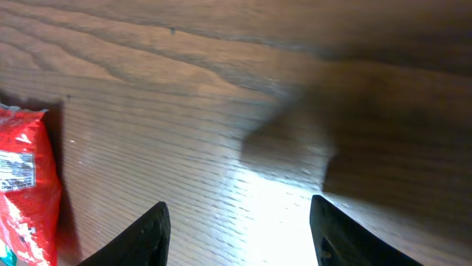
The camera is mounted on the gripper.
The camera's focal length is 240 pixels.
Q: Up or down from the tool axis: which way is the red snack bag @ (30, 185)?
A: down
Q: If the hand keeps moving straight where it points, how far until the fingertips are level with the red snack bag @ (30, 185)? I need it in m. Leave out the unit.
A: 0.079
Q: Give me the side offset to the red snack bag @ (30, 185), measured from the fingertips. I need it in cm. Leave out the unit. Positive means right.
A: -16.0
